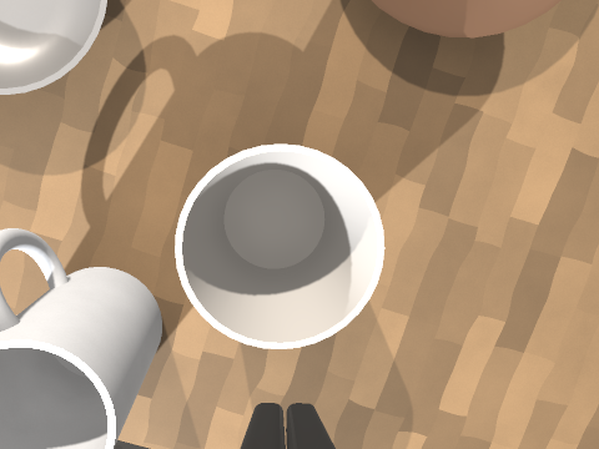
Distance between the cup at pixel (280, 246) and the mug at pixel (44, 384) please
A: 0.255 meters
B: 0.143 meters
B: 0.143 meters
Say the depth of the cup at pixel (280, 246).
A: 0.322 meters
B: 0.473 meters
A: 0.322 meters
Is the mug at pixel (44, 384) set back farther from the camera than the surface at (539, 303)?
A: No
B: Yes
A: No
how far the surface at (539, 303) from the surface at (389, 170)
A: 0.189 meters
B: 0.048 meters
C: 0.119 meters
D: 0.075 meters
C: 0.119 meters
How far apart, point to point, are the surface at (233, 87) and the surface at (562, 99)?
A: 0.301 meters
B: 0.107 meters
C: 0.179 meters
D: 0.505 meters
C: 0.179 meters
